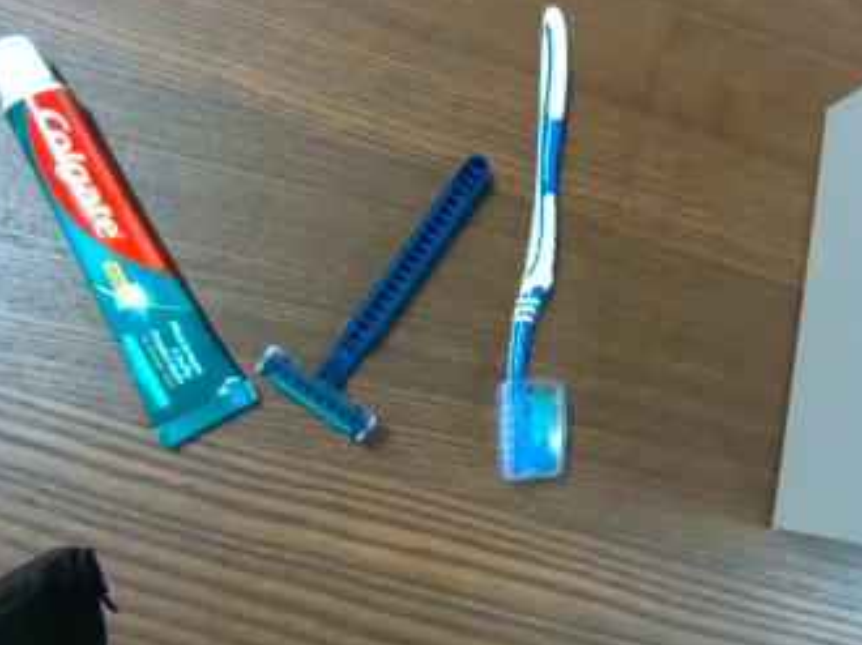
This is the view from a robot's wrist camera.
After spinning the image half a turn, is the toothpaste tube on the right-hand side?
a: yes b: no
a
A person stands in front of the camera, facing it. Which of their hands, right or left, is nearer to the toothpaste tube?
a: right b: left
a
